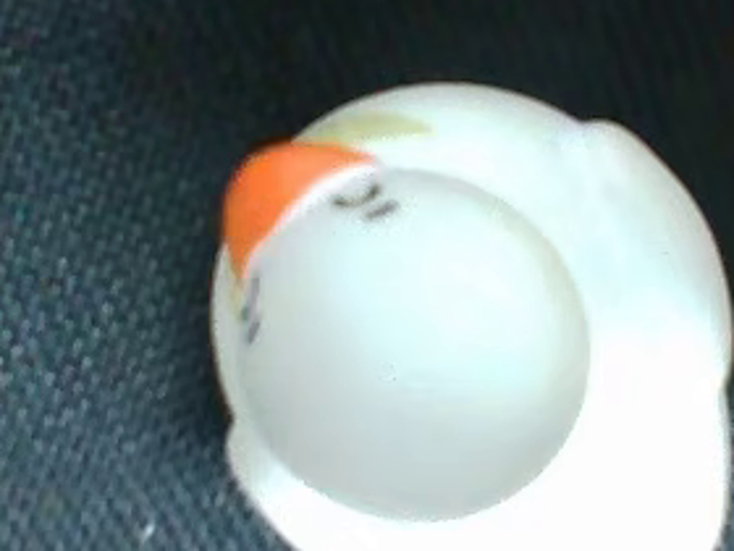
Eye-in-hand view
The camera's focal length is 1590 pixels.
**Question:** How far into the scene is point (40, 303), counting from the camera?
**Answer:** 5.9 in, roughly.

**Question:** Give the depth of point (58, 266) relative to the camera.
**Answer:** It's 5.9 in away.

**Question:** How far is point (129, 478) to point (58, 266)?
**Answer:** Close to 0.9 in.

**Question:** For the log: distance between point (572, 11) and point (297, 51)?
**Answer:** My estimate is 1.0 in.

